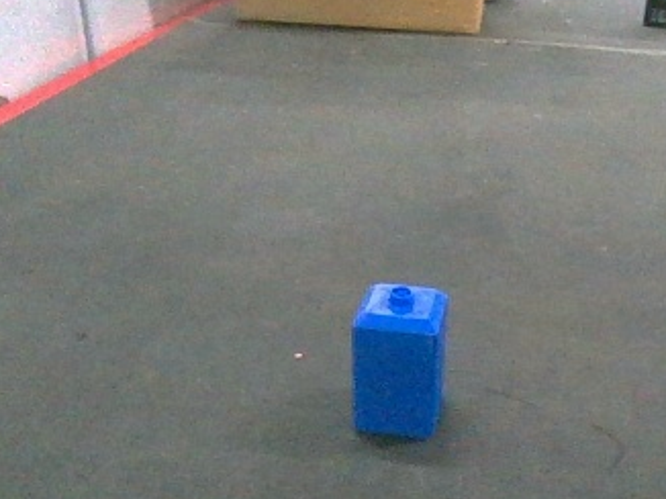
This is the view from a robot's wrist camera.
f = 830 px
What's the actual width across the small bright-blue boxy plastic block? Roughly is fine. Reply in plain English. The real-world width of the small bright-blue boxy plastic block is close to 5 cm.
How long is the small bright-blue boxy plastic block in actual size? Roughly is fine. Reply in plain English. At its longest, the small bright-blue boxy plastic block measures roughly 8 cm.
From the camera, how far is the small bright-blue boxy plastic block? Roughly is fine. Reply in plain English. Measured from the camera, the small bright-blue boxy plastic block is 42 cm away.
